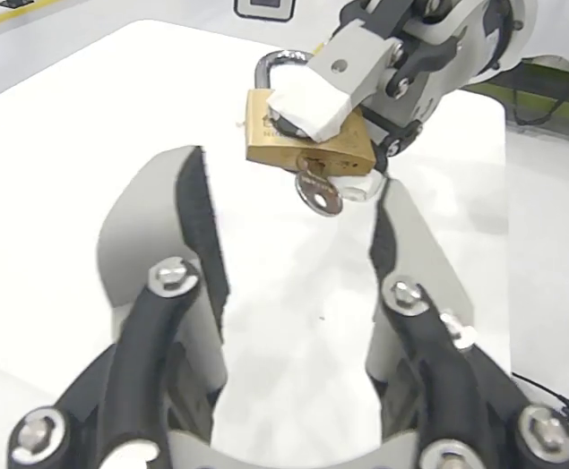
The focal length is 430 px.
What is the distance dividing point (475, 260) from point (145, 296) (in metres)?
0.342

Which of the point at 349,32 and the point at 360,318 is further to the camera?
the point at 360,318

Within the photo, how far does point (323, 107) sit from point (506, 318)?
277mm

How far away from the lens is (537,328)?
3.410 ft

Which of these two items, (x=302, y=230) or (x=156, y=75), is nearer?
(x=302, y=230)

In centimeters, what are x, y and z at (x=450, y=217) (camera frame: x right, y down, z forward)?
(16.0, -1.6, 40.7)

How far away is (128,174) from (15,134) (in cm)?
14.5

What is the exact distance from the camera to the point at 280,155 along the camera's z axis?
0.457 feet

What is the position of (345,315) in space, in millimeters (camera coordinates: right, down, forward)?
(46, 61, 330)

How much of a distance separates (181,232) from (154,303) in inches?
0.84

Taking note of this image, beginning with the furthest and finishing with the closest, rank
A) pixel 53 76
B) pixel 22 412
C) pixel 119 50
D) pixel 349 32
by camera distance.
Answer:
pixel 119 50 > pixel 53 76 > pixel 22 412 > pixel 349 32

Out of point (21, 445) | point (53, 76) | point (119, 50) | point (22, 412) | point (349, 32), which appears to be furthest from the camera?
point (119, 50)

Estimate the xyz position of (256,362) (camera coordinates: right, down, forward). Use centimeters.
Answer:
(-1.9, 8.6, 30.1)

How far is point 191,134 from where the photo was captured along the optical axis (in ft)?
1.557

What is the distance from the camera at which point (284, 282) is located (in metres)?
0.347

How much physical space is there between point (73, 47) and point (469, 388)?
7.508 feet

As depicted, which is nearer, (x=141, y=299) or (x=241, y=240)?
(x=141, y=299)

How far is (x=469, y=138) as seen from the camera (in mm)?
503

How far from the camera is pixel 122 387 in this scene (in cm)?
7.6

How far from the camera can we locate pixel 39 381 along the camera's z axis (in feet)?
0.927

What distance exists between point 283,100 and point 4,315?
0.927ft

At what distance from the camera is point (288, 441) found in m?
0.268

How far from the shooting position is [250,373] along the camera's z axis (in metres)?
0.296
